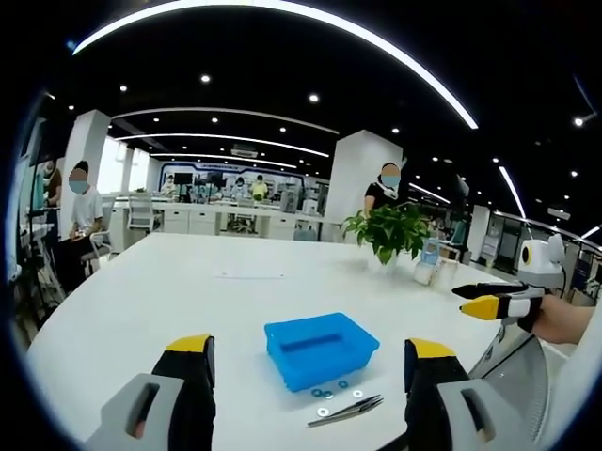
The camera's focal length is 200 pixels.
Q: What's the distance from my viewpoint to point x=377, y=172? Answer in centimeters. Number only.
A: 300.2
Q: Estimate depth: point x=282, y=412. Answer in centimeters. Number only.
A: 19.1
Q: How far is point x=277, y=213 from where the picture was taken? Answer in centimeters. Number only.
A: 292.5
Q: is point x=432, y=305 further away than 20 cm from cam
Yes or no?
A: yes
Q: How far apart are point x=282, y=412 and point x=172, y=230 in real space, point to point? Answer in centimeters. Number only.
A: 277.6
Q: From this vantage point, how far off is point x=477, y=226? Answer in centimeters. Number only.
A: 436.6
